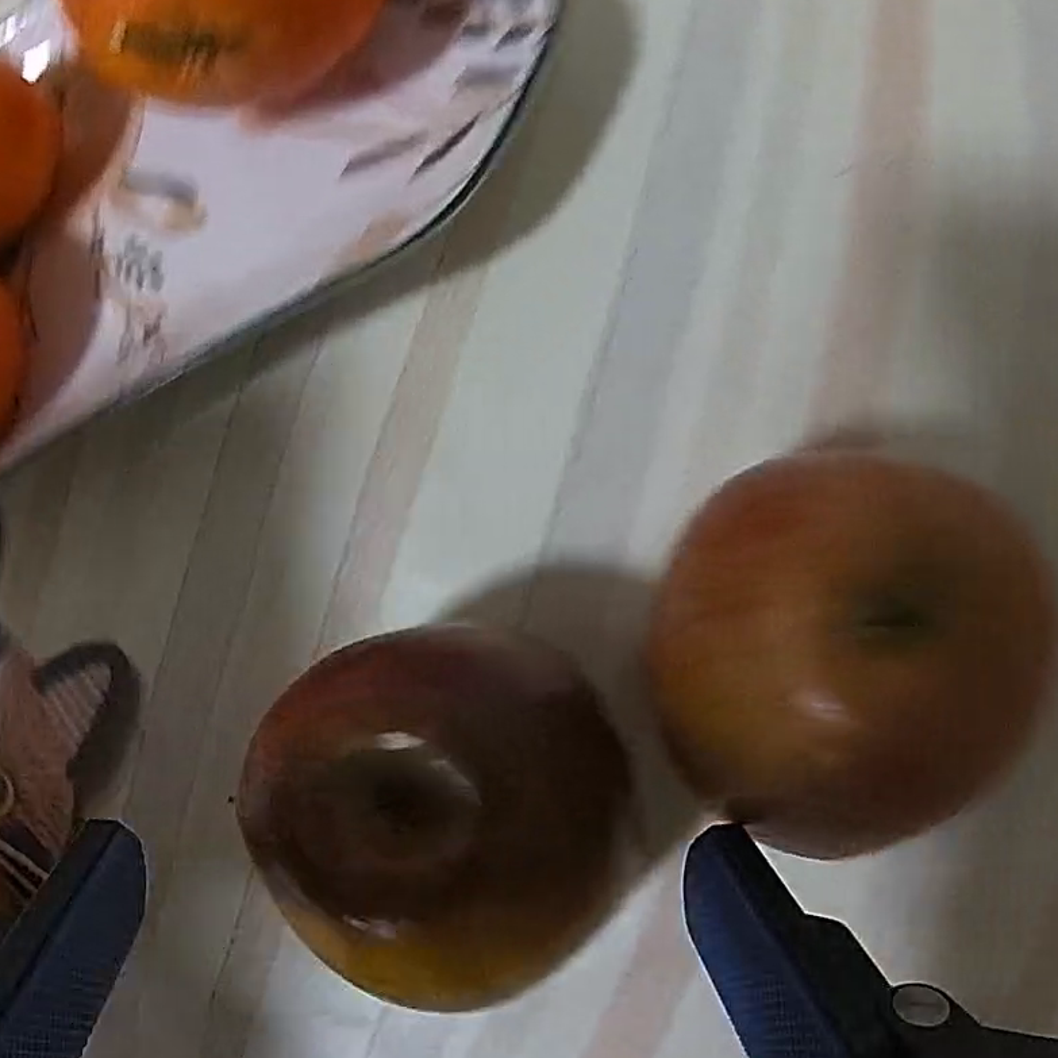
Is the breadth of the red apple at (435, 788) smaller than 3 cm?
No.

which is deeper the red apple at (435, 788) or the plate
plate

